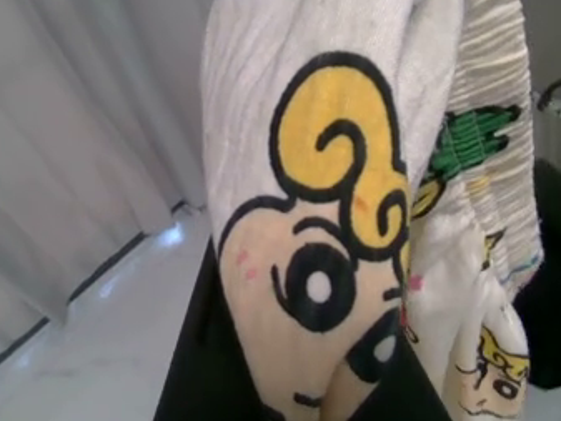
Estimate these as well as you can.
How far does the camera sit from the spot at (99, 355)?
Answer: The camera is 1.40 m from the spot at (99, 355).
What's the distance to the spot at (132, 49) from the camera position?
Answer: Approximately 1.27 m.
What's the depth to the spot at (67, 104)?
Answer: I'd estimate 1.30 m.
